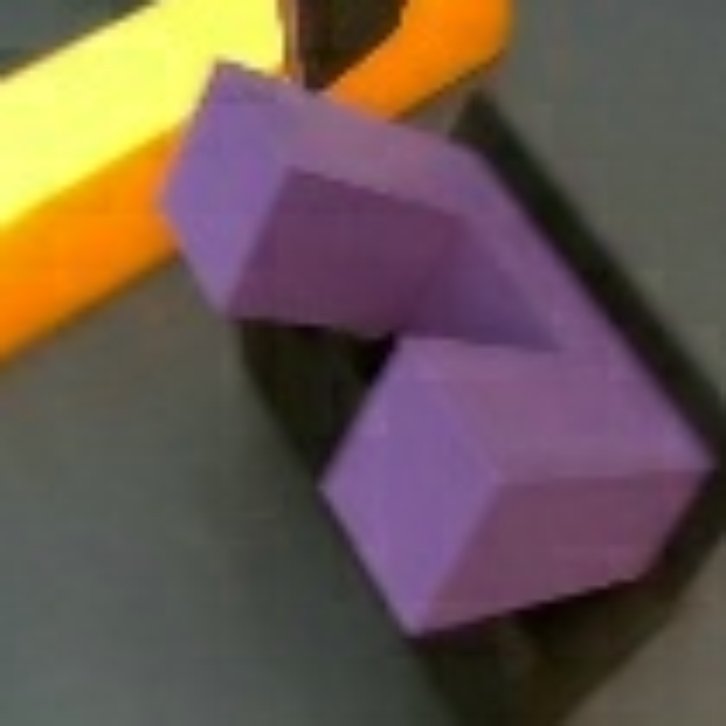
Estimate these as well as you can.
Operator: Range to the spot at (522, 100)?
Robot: 36.9 cm
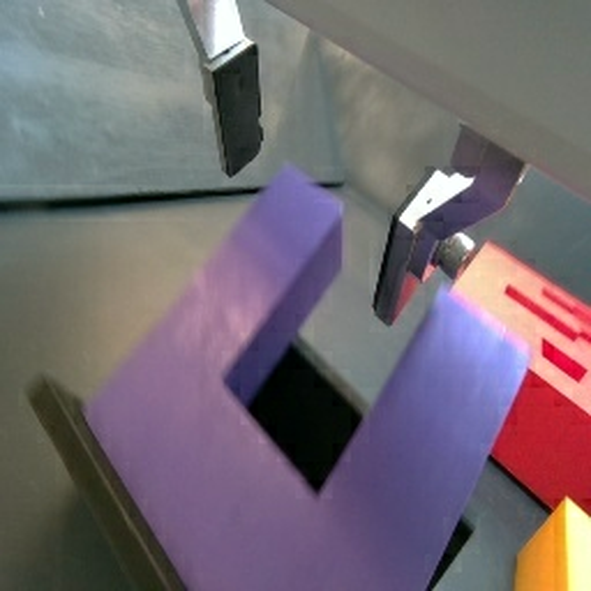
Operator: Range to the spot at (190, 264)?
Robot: 25.8 cm
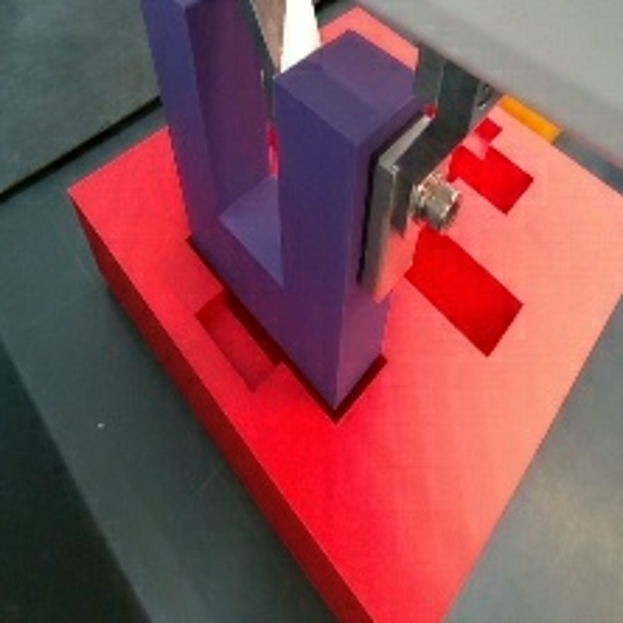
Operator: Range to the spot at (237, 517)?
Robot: 21.0 cm
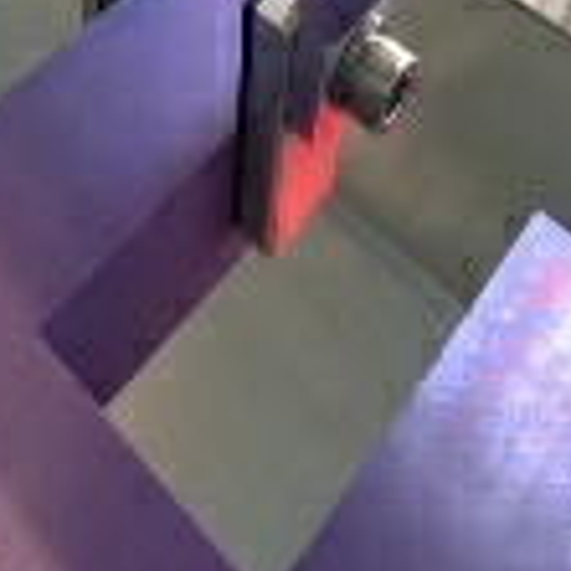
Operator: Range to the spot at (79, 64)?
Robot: 17.4 cm
